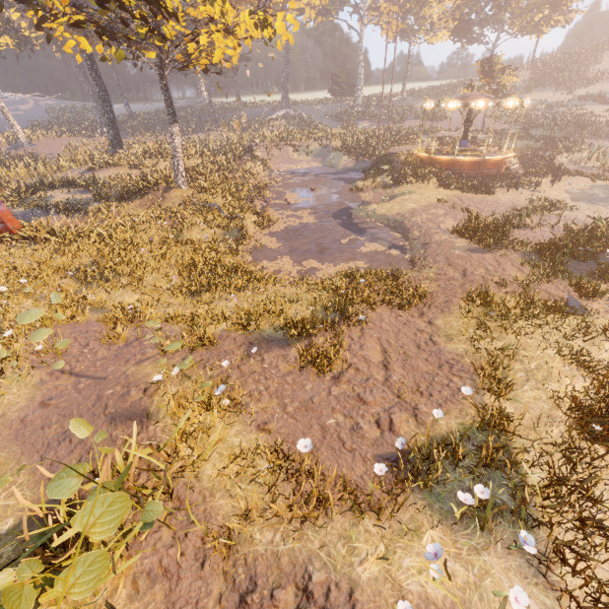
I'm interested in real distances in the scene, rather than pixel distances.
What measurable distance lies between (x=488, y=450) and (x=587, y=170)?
3107 cm

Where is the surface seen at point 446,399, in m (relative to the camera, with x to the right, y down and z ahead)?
(2.99, 1.99, 6.57)

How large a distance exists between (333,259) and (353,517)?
34.5ft

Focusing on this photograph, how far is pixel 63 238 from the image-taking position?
1435 centimetres

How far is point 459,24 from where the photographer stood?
4657cm

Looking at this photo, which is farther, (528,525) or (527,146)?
(527,146)

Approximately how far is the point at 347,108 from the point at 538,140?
120 feet

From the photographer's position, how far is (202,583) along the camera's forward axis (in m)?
4.38

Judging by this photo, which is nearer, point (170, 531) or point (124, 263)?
point (170, 531)

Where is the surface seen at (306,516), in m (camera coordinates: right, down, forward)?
(0.04, 3.09, 4.59)

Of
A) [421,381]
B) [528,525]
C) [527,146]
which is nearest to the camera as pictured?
[528,525]

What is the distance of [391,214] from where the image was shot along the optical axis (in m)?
17.8

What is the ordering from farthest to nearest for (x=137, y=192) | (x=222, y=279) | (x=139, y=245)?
1. (x=137, y=192)
2. (x=139, y=245)
3. (x=222, y=279)

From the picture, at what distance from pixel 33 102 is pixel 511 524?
4165 inches

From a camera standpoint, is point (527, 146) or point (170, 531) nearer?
point (170, 531)

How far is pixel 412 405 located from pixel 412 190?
18.5 m

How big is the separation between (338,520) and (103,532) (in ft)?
10.0

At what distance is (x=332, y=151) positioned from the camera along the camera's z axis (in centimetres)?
3390

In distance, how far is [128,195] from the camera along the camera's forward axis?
66.5 ft

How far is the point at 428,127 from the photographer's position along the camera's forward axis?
4380 cm

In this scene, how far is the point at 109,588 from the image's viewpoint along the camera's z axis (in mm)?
4242

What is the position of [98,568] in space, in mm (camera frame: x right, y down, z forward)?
(-2091, 2673, 3225)

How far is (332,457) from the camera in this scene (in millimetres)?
5638
